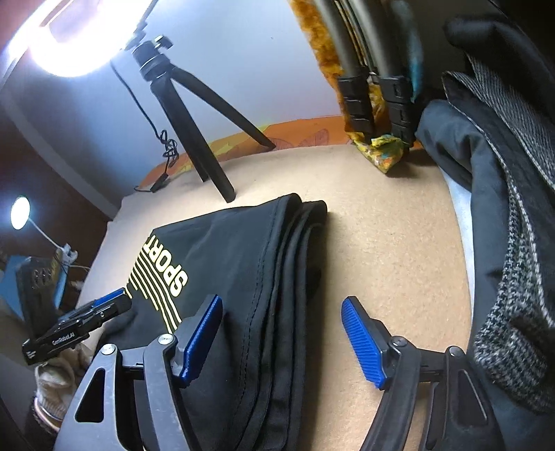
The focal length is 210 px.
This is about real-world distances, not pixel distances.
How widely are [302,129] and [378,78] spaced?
133mm

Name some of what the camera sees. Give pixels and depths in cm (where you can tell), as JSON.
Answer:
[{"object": "desk lamp", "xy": [19, 212]}, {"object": "pants", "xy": [236, 250], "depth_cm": 14.3}]

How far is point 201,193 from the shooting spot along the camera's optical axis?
255 mm

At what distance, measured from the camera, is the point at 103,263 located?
1.121ft

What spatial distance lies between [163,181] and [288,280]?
0.38m

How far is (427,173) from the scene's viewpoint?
12.9cm

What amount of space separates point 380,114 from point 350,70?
4.6cm

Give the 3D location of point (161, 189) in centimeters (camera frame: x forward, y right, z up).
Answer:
(35.3, -22.4, 9.7)

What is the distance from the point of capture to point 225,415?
84 mm

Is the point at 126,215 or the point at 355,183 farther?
the point at 126,215

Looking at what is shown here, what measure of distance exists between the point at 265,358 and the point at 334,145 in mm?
187

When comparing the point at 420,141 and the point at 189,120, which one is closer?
the point at 420,141

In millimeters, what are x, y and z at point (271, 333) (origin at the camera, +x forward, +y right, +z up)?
(99, -4, -46)

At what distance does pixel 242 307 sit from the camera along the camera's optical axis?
0.378 ft

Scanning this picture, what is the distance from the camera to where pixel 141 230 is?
0.30 meters

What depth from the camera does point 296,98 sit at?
8.88 inches

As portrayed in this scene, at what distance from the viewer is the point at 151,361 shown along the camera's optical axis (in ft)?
0.19

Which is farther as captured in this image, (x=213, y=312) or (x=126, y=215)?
(x=126, y=215)
